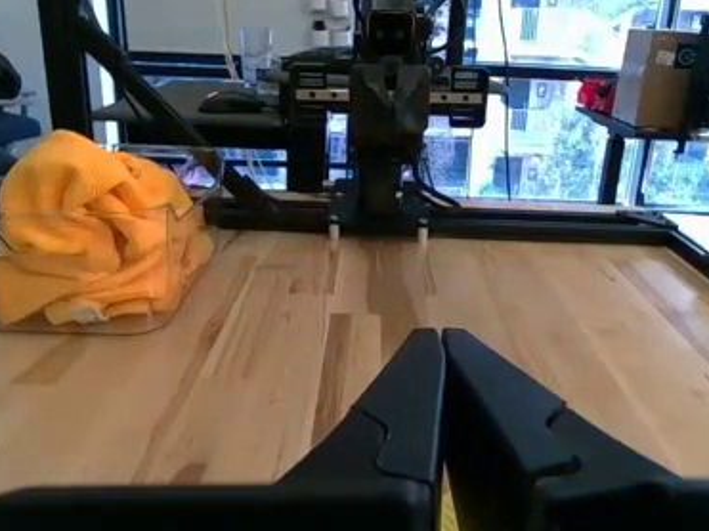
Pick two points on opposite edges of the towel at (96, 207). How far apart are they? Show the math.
True span ≈ 14.1 cm
Edge pixels: (96, 146), (96, 321)
Apparent span = 321 − 146 = 175 px
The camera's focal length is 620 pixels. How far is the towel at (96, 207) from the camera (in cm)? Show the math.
Depth = focal length × true span / apparent span = 620 × 14.1 / 175 = 50.0 cm
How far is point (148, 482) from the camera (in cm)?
34.5
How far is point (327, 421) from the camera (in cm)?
40.6
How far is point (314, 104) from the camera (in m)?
0.58
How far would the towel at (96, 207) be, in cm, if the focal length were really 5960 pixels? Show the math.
Depth = focal length × true span / apparent span = 5960 × 14.1 / 175 = 480.2 cm
